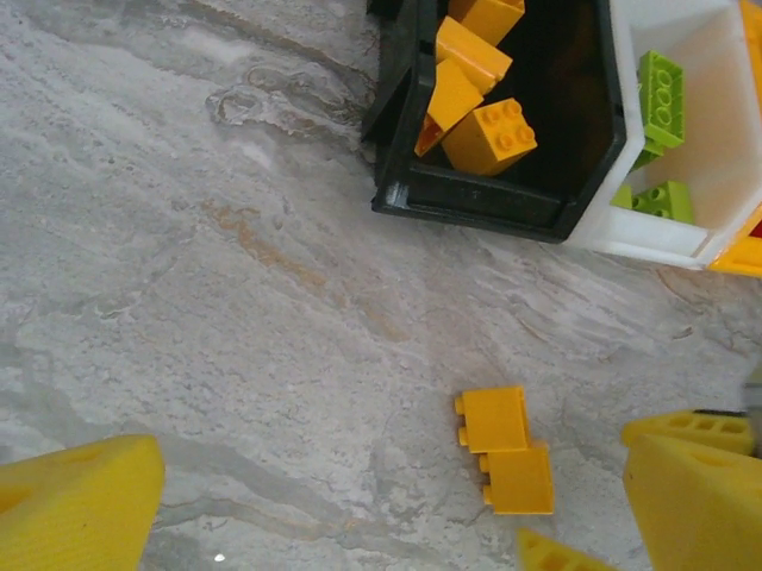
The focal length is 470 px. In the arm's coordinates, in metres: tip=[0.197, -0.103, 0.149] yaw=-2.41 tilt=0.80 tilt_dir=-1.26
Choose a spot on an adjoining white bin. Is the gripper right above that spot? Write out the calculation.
Adjoining white bin: at (699, 35)
Spot straight below the gripper: (278, 433)
Offset right in the image ≈ 0.264 m
Offset up in the image ≈ 0.264 m
Image right, in the arm's axes = (cos(yaw), sin(yaw)) = (cos(-2.41), sin(-2.41)) = (-0.744, -0.668)
Image up, in the arm's axes = (-sin(yaw), cos(yaw)) = (0.668, -0.744)
Move = offset right · image right + offset up · image up = 0.264 · (-0.744, -0.668) + 0.264 · (0.668, -0.744) = (-0.020, -0.373) m
New position = tip + move = (0.197, -0.103) + (-0.020, -0.373) = (0.177, -0.476) m
Length of the move = √((-0.020)² + (-0.373)²) = 0.374 m
Lined up (within 0.02 m)? 0.374 ≥ 0.02, so no
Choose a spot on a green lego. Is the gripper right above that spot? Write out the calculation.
Green lego: at (662, 88)
Spot straight below the gripper: (278, 433)
Offset right in the image ≈ 0.237 m
Offset up in the image ≈ 0.223 m
Image right, in the arm's axes = (cos(yaw), sin(yaw)) = (cos(-2.41), sin(-2.41)) = (-0.744, -0.668)
Image up, in the arm's axes = (-sin(yaw), cos(yaw)) = (0.668, -0.744)
Move = offset right · image right + offset up · image up = 0.237 · (-0.744, -0.668) + 0.223 · (0.668, -0.744) = (-0.027, -0.324) m
New position = tip + move = (0.197, -0.103) + (-0.027, -0.324) = (0.170, -0.427) m
Length of the move = √((-0.027)² + (-0.324)²) = 0.325 m
Lined up (within 0.02 m)? 0.325 ≥ 0.02, so no
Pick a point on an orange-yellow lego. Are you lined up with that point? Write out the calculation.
Orange-yellow lego: at (493, 137)
Spot straight below the gripper: (278, 433)
Offset right in the image ≈ 0.099 m
Offset up in the image ≈ 0.155 m
Image right, in the arm's axes = (cos(yaw), sin(yaw)) = (cos(-2.41), sin(-2.41)) = (-0.744, -0.668)
Image up, in the arm's axes = (-sin(yaw), cos(yaw)) = (0.668, -0.744)
Move = offset right · image right + offset up · image up = 0.099 · (-0.744, -0.668) + 0.155 · (0.668, -0.744) = (0.030, -0.181) m
New position = tip + move = (0.197, -0.103) + (0.030, -0.181) = (0.227, -0.284) m
Length of the move = √(0.030² + (-0.181)²) = 0.183 m
Lined up (within 0.02 m)? 0.183 ≥ 0.02, so no
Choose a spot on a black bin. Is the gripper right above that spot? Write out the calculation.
Black bin: at (562, 77)
Spot straight below the gripper: (278, 433)
Offset right in the image ≈ 0.143 m
Offset up in the image ≈ 0.198 m
Image right, in the arm's axes = (cos(yaw), sin(yaw)) = (cos(-2.41), sin(-2.41)) = (-0.744, -0.668)
Image up, in the arm's axes = (-sin(yaw), cos(yaw)) = (0.668, -0.744)
Move = offset right · image right + offset up · image up = 0.143 · (-0.744, -0.668) + 0.198 · (0.668, -0.744) = (0.026, -0.243) m
New position = tip + move = (0.197, -0.103) + (0.026, -0.243) = (0.223, -0.346) m
Length of the move = √(0.026² + (-0.243)²) = 0.244 m
Lined up (within 0.02 m)? 0.244 ≥ 0.02, so no
